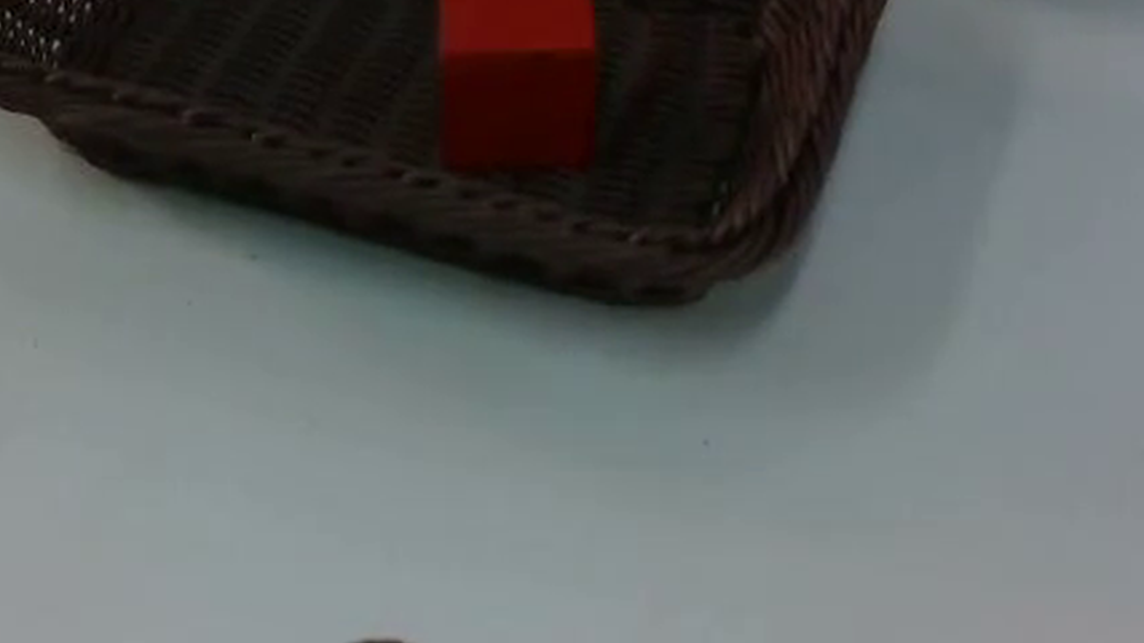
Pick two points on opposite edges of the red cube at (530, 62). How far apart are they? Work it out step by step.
Actual size ≈ 4.7 cm
Edge pixels: (440, 65), (595, 60)
Size in the image = √((595 − 440)² + (65 − 60)²) = 155 px
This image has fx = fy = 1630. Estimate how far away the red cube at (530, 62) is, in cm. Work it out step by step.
Distance = focal length × actual size / size in the image = 1630 × 4.7 / 155 = 49.4 cm
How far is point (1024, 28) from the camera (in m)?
0.583
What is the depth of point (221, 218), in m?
0.546
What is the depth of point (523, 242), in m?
0.466
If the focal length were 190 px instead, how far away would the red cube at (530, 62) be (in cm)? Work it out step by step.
Distance = focal length × actual size / size in the image = 190 × 4.7 / 155 = 5.8 cm
